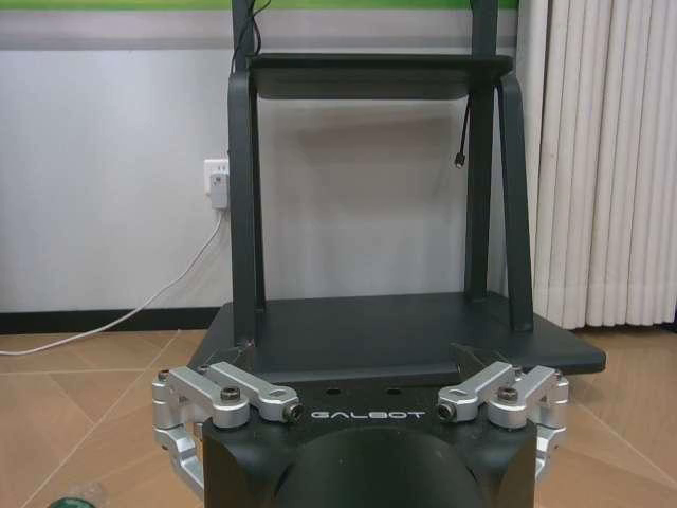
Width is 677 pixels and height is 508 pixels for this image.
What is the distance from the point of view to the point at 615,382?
30.17 inches

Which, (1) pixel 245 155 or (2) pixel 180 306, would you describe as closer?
(1) pixel 245 155

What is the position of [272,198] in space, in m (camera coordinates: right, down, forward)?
(-0.153, -0.148, 1.046)

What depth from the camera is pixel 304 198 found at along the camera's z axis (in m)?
1.049

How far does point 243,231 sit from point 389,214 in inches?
17.51

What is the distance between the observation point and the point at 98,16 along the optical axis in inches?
37.64

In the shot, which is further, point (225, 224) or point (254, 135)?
point (225, 224)

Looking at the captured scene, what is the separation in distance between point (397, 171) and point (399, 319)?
38.6 centimetres

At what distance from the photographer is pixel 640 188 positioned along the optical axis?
929 mm

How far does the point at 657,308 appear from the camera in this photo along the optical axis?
0.973 metres

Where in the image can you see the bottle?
[72,502]

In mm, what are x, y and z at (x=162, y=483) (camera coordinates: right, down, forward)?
(-222, 295, 536)

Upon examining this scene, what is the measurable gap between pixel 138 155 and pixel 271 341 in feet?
1.962

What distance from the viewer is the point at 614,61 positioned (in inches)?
34.86

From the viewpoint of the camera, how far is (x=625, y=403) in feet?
2.286

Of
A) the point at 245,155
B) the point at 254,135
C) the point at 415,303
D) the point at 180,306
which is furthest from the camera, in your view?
the point at 180,306

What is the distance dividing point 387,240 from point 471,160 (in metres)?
0.282

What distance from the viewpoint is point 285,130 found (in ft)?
3.342
